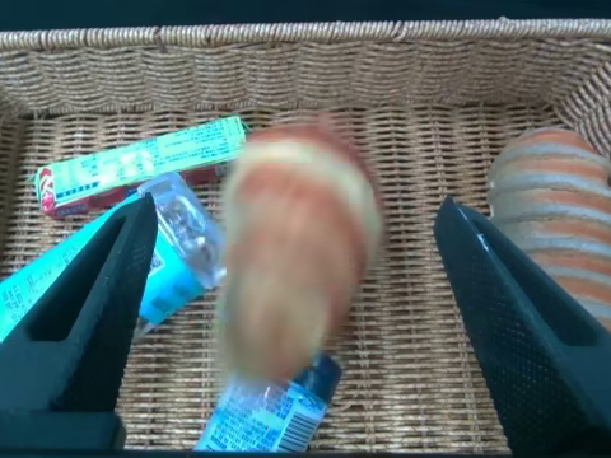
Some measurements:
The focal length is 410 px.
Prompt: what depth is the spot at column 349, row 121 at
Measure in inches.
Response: That's 10.9 in.

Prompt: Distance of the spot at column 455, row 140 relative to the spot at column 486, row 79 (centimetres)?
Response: Best guess: 4.0 cm.

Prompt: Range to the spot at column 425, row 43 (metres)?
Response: 0.237 m or so.

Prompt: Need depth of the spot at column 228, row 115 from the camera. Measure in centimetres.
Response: I'd say 27.4 cm.

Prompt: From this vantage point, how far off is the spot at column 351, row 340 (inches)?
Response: Looks like 9.2 in.

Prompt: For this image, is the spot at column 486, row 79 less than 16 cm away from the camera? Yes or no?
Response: no

